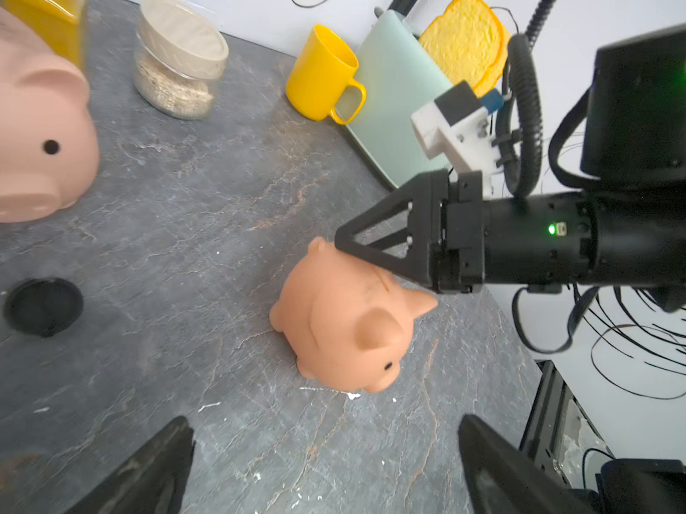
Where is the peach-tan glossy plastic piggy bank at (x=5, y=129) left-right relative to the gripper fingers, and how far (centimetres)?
left 15.6 centimetres
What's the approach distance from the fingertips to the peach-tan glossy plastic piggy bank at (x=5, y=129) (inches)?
3.6 inches
